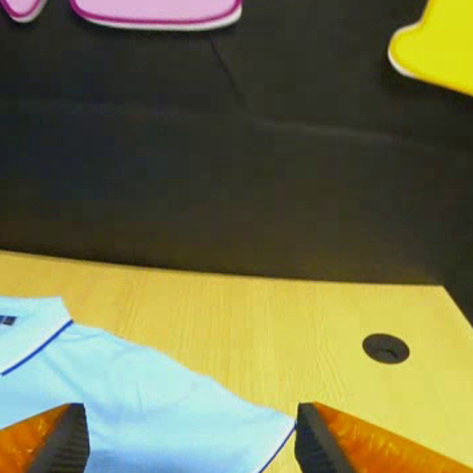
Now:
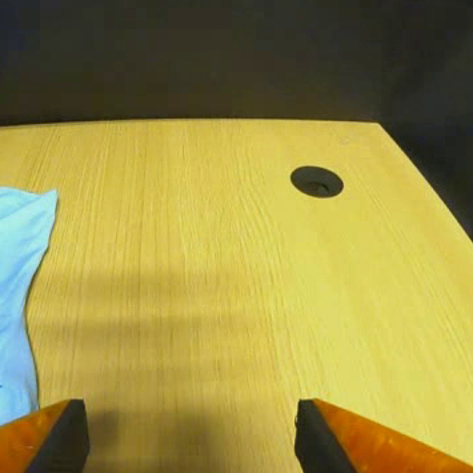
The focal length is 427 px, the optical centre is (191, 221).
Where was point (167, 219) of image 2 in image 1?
[251, 379]
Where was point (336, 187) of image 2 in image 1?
[403, 353]
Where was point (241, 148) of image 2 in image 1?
[319, 314]
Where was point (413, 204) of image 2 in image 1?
[472, 368]
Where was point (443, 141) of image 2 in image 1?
out of view
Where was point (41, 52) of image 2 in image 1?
[146, 201]
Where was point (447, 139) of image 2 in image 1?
out of view
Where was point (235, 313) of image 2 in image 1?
hidden
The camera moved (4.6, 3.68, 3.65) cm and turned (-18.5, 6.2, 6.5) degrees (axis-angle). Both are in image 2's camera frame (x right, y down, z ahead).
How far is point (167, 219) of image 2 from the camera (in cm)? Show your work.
Same point in image 1: (251, 379)
Lens distortion: too large to triangulate
Estimated depth ≈ 37.1 cm
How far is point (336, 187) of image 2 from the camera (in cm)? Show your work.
Same point in image 1: (403, 353)
Lens distortion: too large to triangulate
Estimated depth ≈ 41.0 cm
